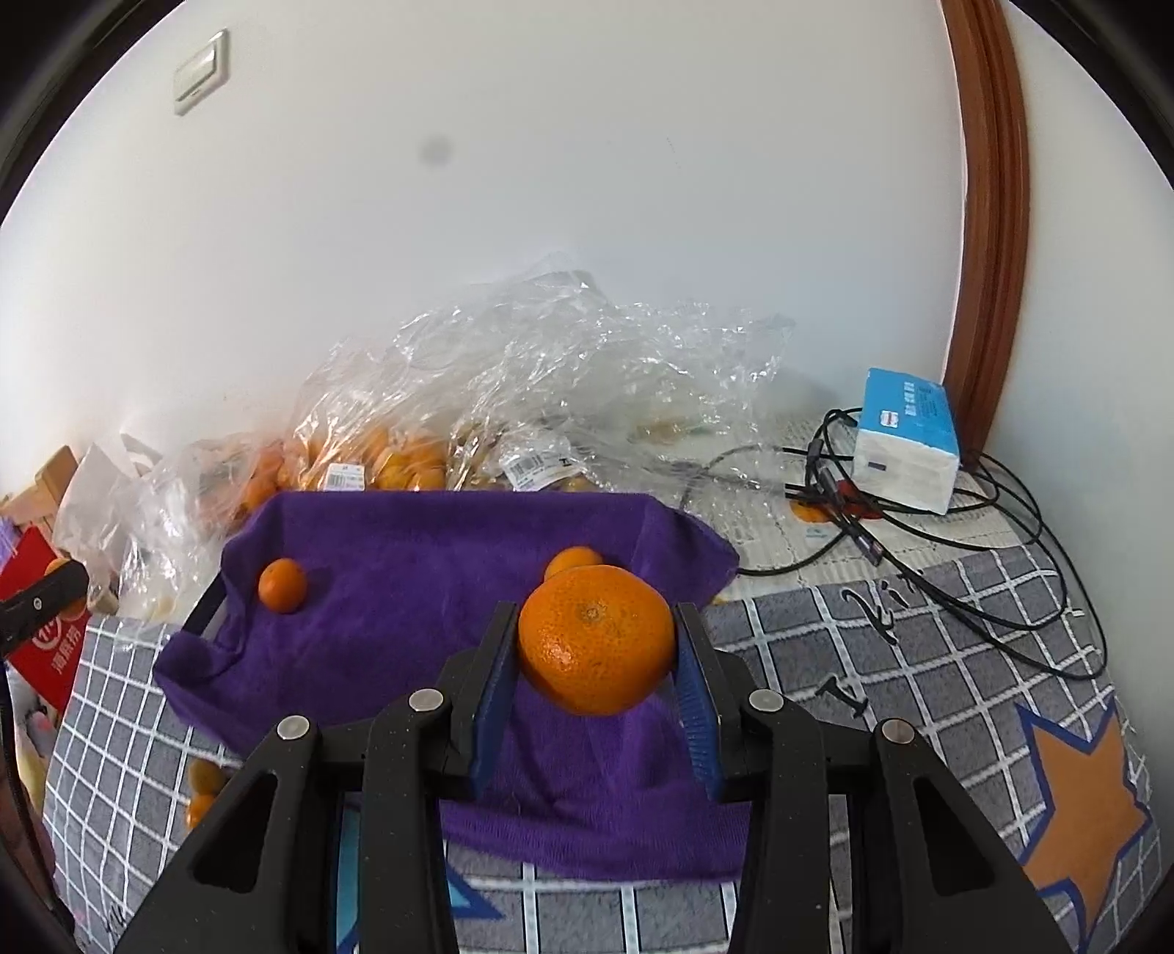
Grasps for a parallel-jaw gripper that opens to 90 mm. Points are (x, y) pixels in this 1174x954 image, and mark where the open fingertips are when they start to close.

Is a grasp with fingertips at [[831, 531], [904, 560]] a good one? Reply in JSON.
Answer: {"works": false, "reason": "slips"}

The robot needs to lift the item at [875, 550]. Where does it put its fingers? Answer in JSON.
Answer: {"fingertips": [[809, 506], [860, 500]]}

